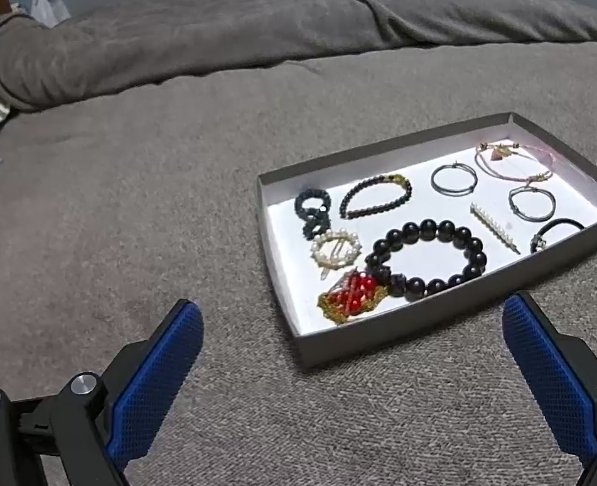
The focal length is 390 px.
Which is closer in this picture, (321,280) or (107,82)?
(321,280)

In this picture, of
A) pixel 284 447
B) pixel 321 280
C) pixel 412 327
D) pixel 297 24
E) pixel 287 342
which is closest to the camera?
pixel 284 447

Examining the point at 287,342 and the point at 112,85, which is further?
the point at 112,85

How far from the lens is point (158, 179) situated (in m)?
0.441

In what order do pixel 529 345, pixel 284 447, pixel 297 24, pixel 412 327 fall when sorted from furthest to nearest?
pixel 297 24
pixel 412 327
pixel 284 447
pixel 529 345

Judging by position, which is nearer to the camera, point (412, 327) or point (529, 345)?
point (529, 345)

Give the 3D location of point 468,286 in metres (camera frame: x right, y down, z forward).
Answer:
(0.103, 0.029, 0.220)

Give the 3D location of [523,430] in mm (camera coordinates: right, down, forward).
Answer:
(119, 110, 171)

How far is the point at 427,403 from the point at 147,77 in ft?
2.563

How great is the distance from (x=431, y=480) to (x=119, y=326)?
9.77 inches

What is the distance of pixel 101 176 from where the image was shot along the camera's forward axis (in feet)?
1.546

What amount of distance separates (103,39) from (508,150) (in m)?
0.919

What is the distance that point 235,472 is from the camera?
0.189 metres

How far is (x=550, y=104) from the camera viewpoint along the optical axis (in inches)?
17.42

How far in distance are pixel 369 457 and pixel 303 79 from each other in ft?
1.940

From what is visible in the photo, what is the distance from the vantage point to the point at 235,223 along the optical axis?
1.189 feet

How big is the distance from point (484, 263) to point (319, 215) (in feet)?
0.488

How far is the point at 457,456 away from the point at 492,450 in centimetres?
2.0

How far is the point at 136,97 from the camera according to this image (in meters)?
0.676

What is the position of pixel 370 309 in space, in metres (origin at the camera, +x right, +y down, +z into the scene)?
(0.049, 0.046, 0.263)

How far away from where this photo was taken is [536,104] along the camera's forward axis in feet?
1.469

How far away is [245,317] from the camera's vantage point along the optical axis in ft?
0.922

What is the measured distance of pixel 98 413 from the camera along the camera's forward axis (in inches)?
2.65
